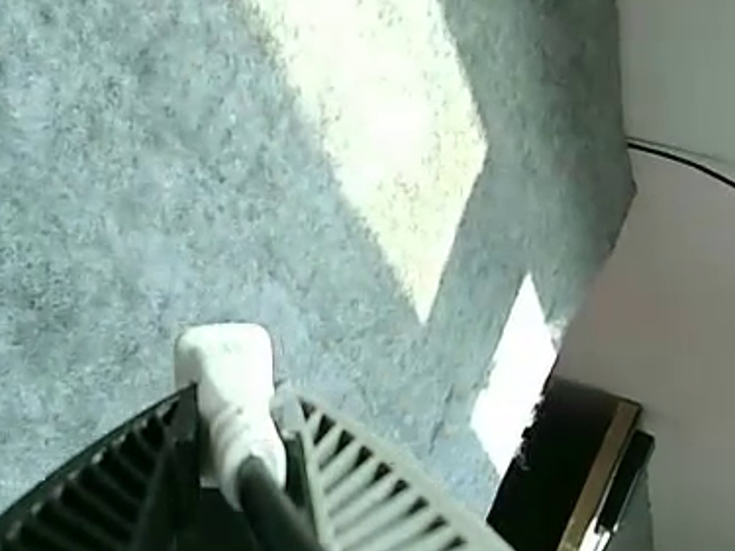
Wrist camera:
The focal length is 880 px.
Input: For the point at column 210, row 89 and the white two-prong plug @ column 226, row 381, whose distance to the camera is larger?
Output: The point at column 210, row 89.
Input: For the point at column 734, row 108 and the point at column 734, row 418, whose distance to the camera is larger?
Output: The point at column 734, row 418.
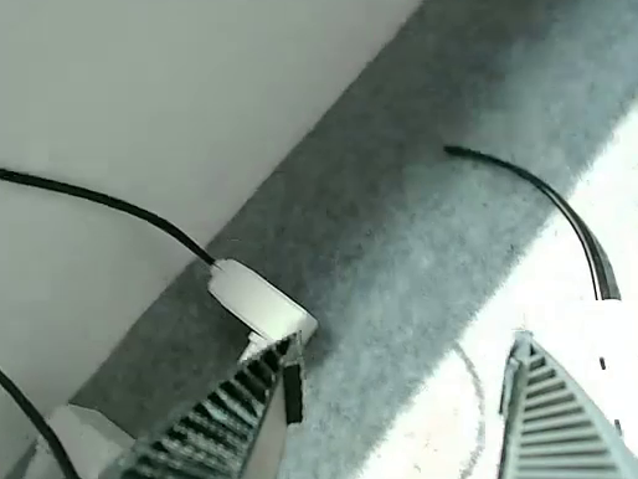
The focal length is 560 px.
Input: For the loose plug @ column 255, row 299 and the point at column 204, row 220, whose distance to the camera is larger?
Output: The point at column 204, row 220.
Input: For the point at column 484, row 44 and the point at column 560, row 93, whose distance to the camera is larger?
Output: The point at column 484, row 44.
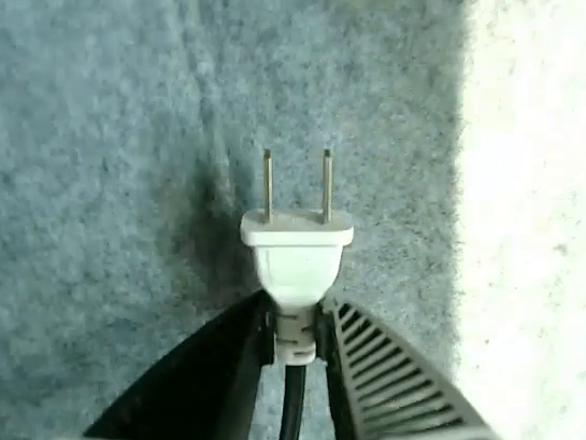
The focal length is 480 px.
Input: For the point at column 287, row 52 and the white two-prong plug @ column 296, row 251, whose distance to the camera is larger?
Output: The point at column 287, row 52.
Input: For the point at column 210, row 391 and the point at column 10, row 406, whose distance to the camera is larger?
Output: The point at column 10, row 406.
